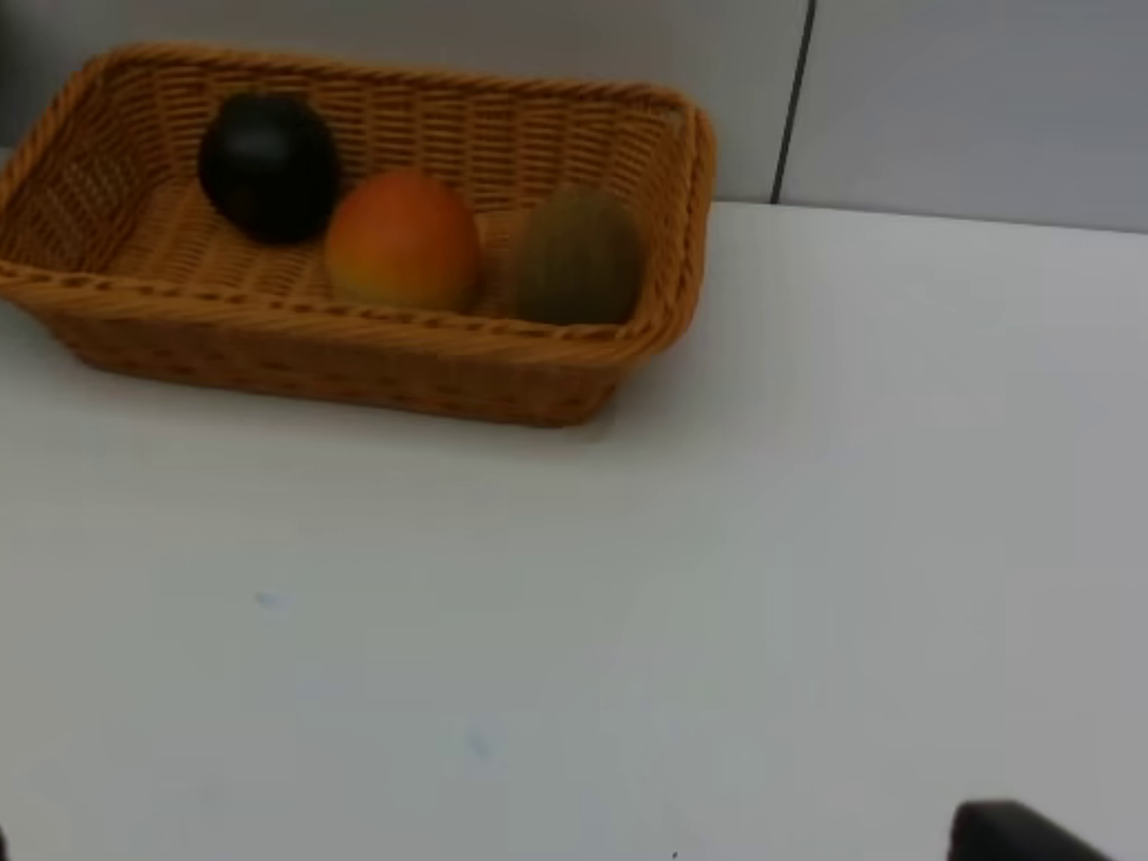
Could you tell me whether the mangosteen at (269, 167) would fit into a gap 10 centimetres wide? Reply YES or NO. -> YES.
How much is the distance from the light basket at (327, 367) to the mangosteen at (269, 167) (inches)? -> ~4.6 inches.
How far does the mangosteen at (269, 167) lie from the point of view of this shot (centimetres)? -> ~59.5 centimetres.
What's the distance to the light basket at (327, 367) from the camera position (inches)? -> ~21.1 inches.
